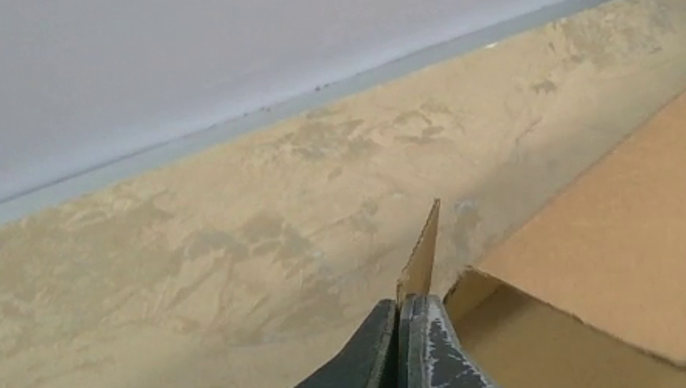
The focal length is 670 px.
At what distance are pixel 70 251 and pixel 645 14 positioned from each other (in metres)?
0.559

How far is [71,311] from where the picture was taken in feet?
1.380

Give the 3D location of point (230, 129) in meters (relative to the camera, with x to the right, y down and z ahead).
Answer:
(-0.082, -0.049, 0.525)

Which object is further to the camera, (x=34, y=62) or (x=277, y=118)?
(x=277, y=118)

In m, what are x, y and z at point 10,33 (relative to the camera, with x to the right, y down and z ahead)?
(-0.194, -0.095, 0.426)

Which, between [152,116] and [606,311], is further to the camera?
[152,116]

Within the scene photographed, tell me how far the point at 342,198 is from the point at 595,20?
1.118 ft

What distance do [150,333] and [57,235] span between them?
3.93 inches

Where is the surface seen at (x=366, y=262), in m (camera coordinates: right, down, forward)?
(0.017, 0.045, 0.443)

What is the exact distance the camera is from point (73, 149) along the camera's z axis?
0.500 metres

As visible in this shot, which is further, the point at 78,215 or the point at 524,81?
the point at 524,81

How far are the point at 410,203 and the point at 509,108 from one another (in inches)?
5.38

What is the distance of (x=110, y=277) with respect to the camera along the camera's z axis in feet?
1.433

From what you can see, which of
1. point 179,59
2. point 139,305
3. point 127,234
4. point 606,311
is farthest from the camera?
point 179,59

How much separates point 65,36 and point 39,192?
0.357ft

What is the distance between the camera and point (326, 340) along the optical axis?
406 mm

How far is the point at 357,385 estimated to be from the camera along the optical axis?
9.6cm

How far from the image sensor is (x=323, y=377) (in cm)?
10.0

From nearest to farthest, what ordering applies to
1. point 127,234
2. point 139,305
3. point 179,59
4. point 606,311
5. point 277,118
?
1. point 606,311
2. point 139,305
3. point 127,234
4. point 179,59
5. point 277,118

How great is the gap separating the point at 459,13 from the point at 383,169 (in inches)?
8.00

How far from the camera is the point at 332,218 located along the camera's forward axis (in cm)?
46.6

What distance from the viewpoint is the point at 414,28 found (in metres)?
0.594

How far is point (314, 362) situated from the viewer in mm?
397
